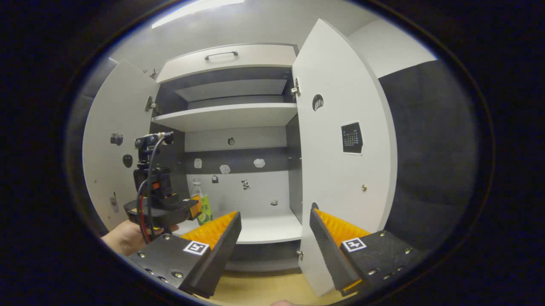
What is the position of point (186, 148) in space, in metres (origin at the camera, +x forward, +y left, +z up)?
(0.543, 0.405, 0.041)

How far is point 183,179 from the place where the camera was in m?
0.515

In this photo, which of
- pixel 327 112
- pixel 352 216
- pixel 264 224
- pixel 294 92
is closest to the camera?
pixel 352 216

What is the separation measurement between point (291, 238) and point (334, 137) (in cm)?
38.1

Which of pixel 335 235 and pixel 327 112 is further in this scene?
pixel 327 112

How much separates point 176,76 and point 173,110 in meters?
0.176

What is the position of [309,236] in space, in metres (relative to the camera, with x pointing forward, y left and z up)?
(0.301, -0.098, -0.246)

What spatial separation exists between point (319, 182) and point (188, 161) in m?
0.566

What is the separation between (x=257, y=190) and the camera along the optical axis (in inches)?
23.55

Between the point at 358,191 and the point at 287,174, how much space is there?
1.557 ft

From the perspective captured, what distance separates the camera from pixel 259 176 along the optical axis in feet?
1.960

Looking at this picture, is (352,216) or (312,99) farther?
(312,99)

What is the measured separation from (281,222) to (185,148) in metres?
0.564

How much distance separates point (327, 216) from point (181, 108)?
2.243ft

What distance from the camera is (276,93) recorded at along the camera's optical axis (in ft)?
1.925

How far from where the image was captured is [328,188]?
0.220 m

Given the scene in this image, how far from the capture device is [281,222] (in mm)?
486

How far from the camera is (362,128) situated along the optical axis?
0.429 feet

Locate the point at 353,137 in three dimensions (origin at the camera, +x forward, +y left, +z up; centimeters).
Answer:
(14.8, -10.0, 2.7)

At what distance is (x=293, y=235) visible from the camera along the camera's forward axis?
0.381m

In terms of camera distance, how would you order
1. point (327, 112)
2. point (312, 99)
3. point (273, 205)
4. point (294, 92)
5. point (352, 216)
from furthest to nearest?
point (273, 205) → point (294, 92) → point (312, 99) → point (327, 112) → point (352, 216)

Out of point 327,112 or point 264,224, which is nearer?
point 327,112

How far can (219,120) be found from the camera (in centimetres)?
42.9
